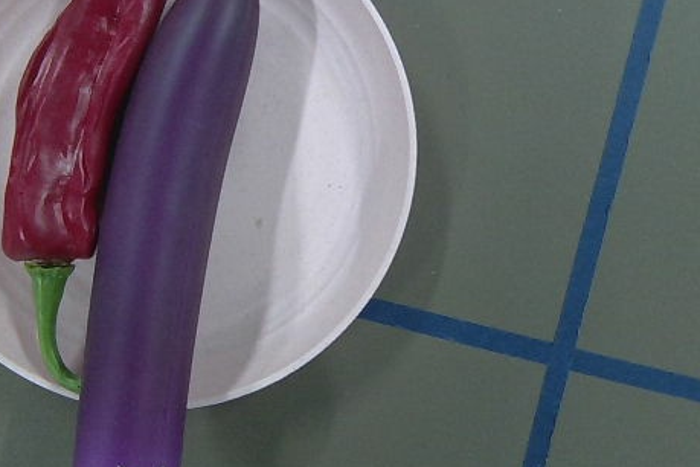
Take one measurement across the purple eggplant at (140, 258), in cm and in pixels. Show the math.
Real span ~ 3.8 cm
Edge pixels: (98, 251), (205, 270)
Apparent span = sqrt((205 - 98)**2 + (270 - 251)**2) = 109 px
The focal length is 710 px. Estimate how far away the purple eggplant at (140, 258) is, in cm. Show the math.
Depth = focal length * real span / apparent span = 710 * 3.8 / 109 = 24.8 cm
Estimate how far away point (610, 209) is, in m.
0.305
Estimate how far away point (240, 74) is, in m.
0.265
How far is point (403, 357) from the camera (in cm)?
30.1
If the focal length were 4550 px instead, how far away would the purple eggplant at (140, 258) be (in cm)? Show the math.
Depth = focal length * real span / apparent span = 4550 * 3.8 / 109 = 158.6 cm
